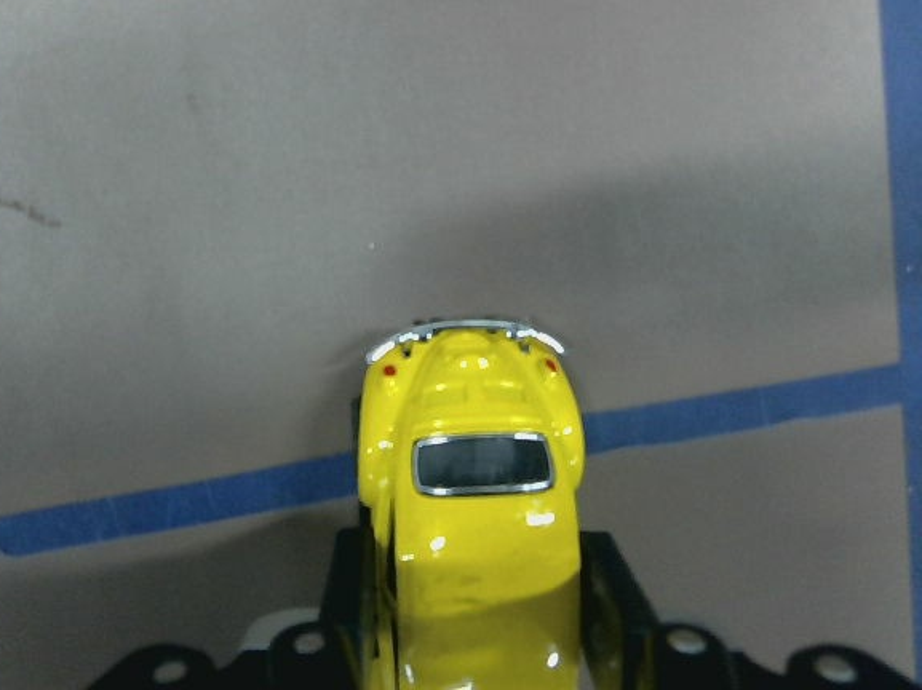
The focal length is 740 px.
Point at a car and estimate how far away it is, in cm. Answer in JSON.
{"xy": [468, 422], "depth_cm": 14.0}
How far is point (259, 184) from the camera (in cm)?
14.9
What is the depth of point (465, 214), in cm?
15.2
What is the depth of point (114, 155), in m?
0.147
